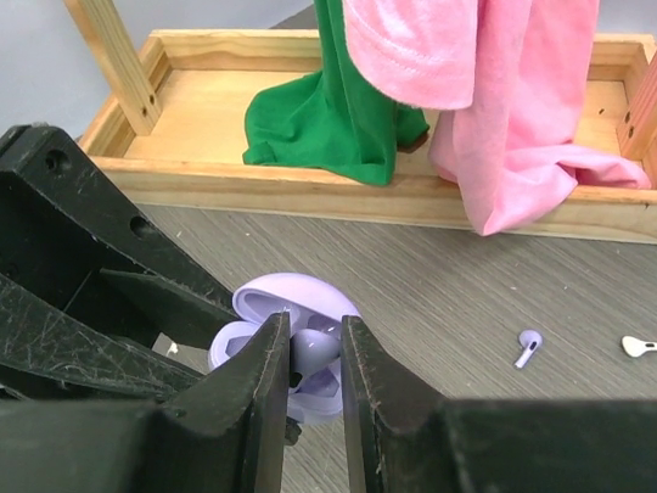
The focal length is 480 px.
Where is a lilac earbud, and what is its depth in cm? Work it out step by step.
Location: (529, 339)
Opposite edges: (527, 362), (531, 331)
Size in pixels = sqrt((531 - 527)^2 + (362 - 331)^2) = 31 px
Real size ≈ 2.5 cm
Distance from the camera = focal length * real size / size in pixels = 480 * 2.5 / 31 = 38.7 cm
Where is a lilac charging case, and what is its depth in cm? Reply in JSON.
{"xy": [316, 306], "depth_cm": 15.2}
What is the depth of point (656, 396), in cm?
34.2
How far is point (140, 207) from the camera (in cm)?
49.2
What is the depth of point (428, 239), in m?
0.437
